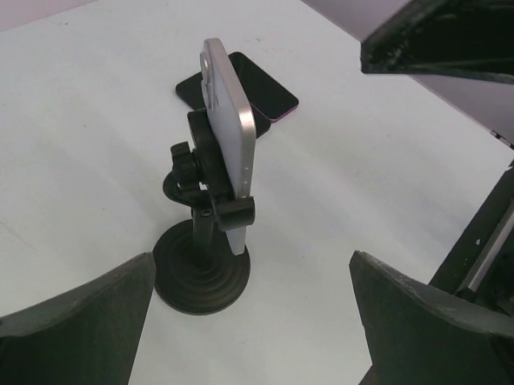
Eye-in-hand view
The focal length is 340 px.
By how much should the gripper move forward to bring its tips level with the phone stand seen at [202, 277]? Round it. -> Around 10 centimeters forward.
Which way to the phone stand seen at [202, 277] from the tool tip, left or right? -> Left for the phone stand seen at [202, 277].
